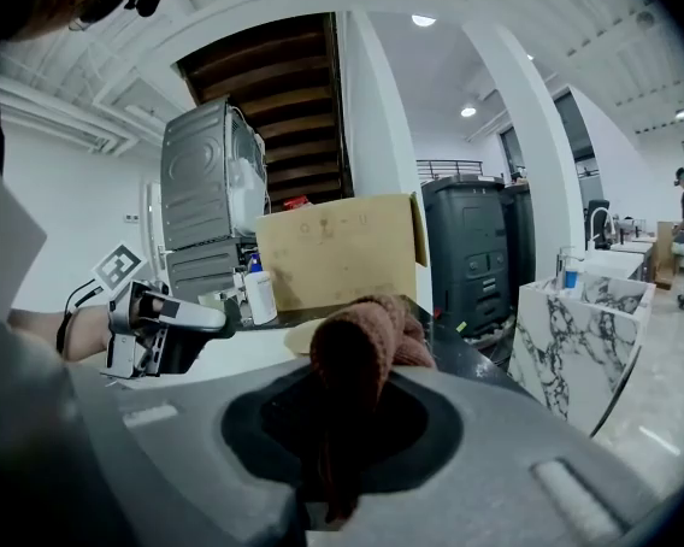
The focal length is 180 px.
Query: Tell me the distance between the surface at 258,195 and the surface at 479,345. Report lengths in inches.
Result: 63.2 inches
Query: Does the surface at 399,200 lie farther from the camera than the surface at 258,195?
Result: Nope
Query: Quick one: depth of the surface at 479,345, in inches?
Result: 35.0 inches
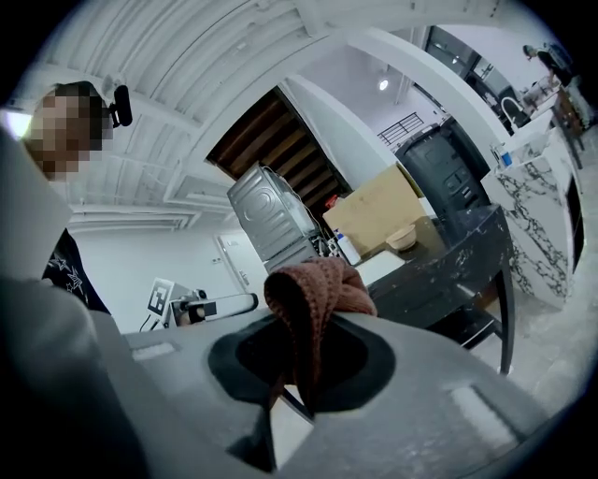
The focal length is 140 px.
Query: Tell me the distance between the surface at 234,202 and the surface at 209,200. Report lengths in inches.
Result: 47.5 inches
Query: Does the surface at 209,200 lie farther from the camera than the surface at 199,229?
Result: Nope
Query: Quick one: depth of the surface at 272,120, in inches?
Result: 60.9 inches
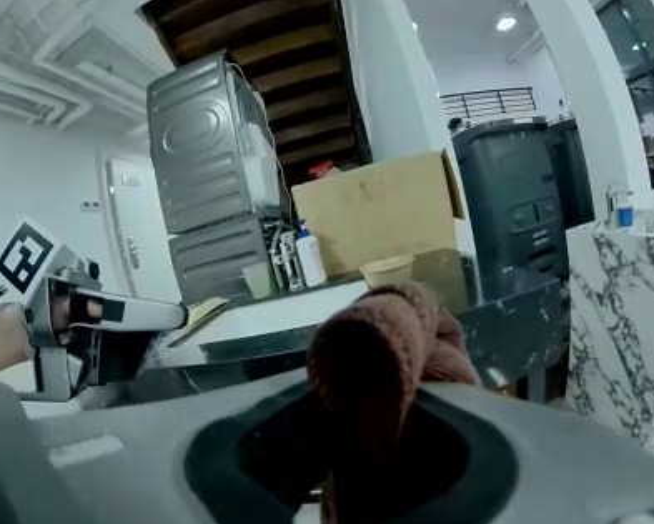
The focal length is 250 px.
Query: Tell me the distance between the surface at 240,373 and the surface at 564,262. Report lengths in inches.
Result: 62.1 inches
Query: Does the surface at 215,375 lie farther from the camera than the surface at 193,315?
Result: Nope
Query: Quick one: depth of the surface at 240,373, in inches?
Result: 14.4 inches
